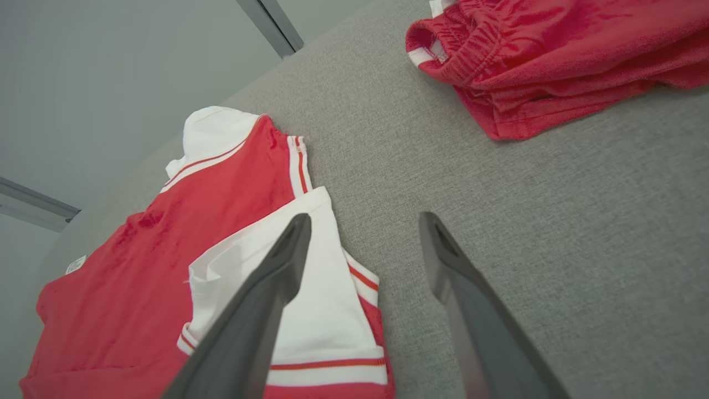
Prompt: how far pixel x=189, y=233 from pixel x=422, y=56
Use centimetres.
Response: 26.2 cm

Prompt: Which lies at the greater depth: pixel x=422, y=56 or pixel x=512, y=257?
Response: Pixel x=422, y=56

Prompt: For this image, determine the depth of pixel x=575, y=14. Use centimetres.
Response: 14.8 cm

